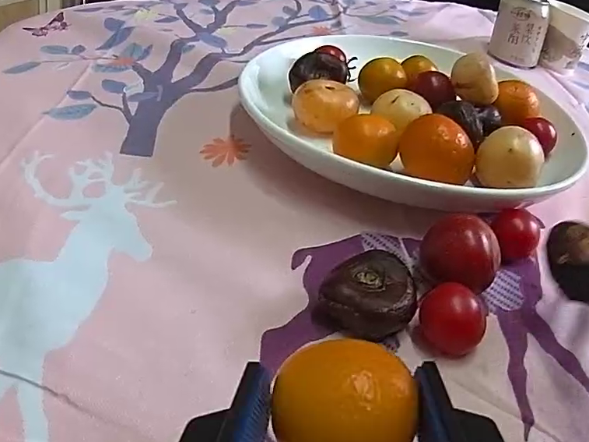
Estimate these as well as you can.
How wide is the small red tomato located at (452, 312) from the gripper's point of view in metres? 0.031 m
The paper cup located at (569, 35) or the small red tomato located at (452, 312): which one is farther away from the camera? The paper cup
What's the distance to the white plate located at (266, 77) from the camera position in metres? 0.341 m
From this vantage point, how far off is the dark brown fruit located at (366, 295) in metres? 0.201 m
